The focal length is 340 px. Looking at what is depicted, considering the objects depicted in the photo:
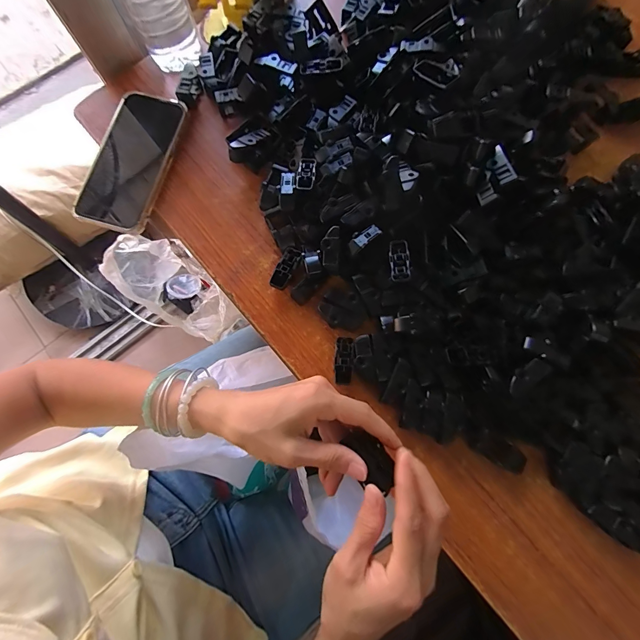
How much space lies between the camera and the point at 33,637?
171 millimetres

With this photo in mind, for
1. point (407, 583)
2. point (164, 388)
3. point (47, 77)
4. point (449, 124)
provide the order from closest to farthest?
point (407, 583) → point (164, 388) → point (449, 124) → point (47, 77)

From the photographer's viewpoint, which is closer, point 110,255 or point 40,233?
point 110,255

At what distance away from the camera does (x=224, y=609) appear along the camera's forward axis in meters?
0.361

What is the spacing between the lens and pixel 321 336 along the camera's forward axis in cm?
34.8

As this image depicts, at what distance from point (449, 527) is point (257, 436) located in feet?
0.679

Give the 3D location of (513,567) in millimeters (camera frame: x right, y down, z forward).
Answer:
(170, 218, 298)

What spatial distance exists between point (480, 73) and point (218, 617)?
64.6cm

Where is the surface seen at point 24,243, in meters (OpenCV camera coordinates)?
(-0.740, -0.193, 0.851)

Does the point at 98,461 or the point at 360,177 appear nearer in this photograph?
the point at 360,177

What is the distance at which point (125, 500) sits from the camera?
1.119ft

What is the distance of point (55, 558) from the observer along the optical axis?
0.217 m

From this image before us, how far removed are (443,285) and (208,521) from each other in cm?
38.2

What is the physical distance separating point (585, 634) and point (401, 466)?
0.244m

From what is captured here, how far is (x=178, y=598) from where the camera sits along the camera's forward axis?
0.319 meters

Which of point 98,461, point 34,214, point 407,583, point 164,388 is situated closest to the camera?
point 407,583

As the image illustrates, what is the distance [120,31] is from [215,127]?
167 mm

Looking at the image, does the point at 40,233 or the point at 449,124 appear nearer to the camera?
the point at 449,124

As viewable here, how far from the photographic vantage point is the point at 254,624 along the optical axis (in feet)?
1.227

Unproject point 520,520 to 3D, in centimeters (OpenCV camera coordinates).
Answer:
(18.1, 18.1, 30.6)

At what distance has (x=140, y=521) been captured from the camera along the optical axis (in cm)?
33.1

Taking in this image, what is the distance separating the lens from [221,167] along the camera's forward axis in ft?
1.316

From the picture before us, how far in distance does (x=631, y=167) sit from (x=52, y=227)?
1.137 meters
